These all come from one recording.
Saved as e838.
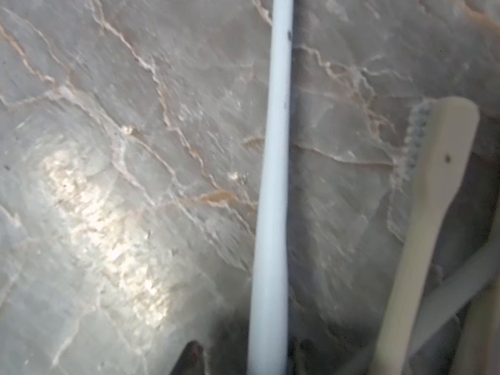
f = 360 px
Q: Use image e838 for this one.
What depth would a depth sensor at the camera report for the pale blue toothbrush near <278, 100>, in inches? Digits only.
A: 3.9
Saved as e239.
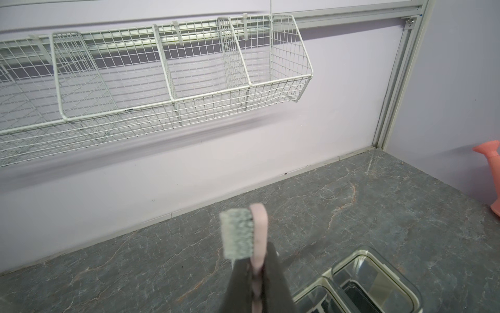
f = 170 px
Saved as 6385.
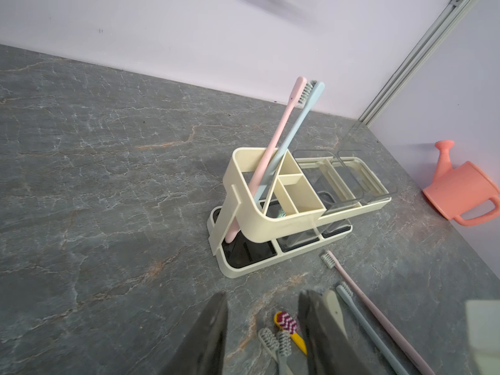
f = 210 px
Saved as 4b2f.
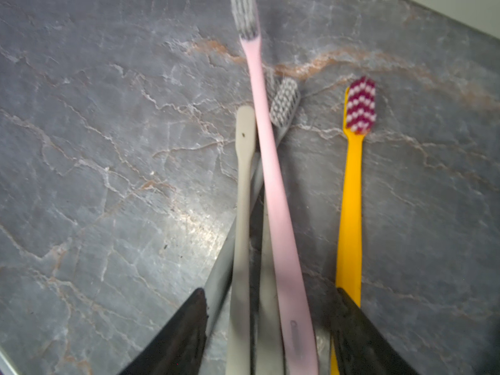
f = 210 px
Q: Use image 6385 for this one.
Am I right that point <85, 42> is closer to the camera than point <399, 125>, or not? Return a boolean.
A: true
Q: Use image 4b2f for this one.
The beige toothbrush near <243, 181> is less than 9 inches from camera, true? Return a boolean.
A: true
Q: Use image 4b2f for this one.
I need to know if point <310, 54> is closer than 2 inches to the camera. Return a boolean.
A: false
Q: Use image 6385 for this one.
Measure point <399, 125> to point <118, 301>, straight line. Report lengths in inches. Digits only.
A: 32.7
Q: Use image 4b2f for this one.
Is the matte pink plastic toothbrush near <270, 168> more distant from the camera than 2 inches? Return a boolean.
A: true
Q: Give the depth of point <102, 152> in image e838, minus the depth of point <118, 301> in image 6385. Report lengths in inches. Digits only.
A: -3.6
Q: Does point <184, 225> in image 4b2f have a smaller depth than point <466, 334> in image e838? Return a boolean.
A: false
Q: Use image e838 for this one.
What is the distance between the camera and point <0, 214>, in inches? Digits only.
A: 4.2
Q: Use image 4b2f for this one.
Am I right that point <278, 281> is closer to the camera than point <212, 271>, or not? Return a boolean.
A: true
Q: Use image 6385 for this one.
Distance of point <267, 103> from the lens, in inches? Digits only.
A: 21.0
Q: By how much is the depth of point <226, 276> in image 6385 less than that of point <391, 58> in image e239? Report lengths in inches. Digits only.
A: 12.0
